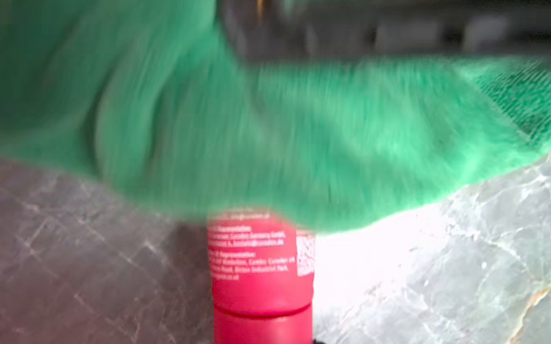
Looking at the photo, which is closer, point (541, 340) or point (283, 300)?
point (283, 300)

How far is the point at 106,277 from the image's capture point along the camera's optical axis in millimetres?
99

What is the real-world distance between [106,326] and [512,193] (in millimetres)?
155

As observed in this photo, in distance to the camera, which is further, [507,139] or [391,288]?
[391,288]

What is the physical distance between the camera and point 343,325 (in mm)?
115

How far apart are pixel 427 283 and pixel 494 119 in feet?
0.201

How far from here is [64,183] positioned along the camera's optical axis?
0.096m

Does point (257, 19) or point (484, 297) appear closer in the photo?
point (257, 19)

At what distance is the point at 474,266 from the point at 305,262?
0.274ft

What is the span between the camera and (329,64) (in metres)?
0.068

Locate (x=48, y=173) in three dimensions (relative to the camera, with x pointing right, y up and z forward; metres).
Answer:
(-0.070, -0.001, 0.095)

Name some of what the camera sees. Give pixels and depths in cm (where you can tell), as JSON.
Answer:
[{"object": "green cloth", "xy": [157, 88]}, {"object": "red toothpaste tube", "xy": [261, 263], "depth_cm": 7.5}]

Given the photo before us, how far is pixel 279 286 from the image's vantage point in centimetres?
7.6

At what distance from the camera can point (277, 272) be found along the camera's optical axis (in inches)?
2.97

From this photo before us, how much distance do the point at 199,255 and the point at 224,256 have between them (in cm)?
3.1

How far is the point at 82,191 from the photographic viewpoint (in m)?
0.097

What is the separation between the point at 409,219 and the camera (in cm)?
11.8

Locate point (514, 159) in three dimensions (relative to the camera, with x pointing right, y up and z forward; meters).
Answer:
(0.073, 0.003, 0.100)
